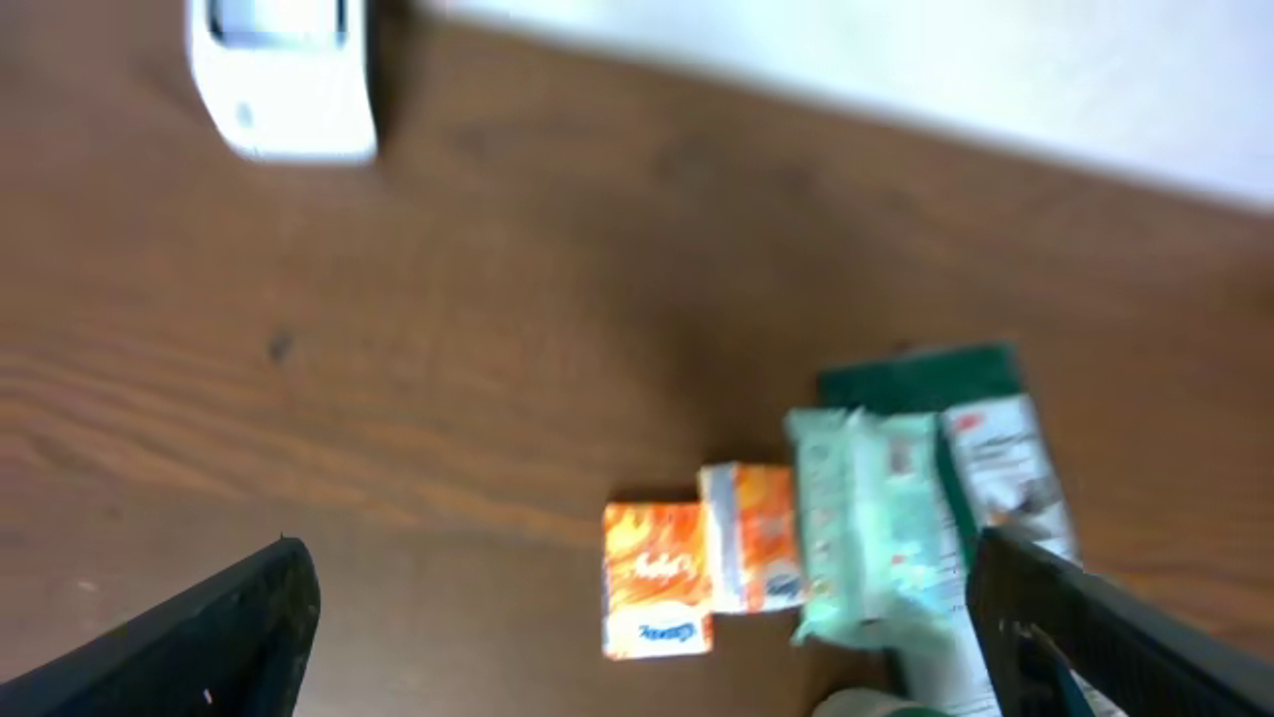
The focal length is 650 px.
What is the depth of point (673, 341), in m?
0.40
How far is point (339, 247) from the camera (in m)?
0.39
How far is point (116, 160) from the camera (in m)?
0.39
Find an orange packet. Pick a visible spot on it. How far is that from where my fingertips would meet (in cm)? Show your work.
Where the fingertips would meet: at (629, 593), depth ≈ 9.5 cm
Orange packet: at (657, 626), depth ≈ 32.0 cm
Forward = object depth − fingertip depth = 32.0 − 9.5 = 22.5 cm
Right of the fingertips ≈ 1.4 cm
Down from the fingertips ≈ 9.9 cm
Total distance = √(forward² + right² + down²) = √(22.5² + 1.4² + 9.9²) = 24.6 cm
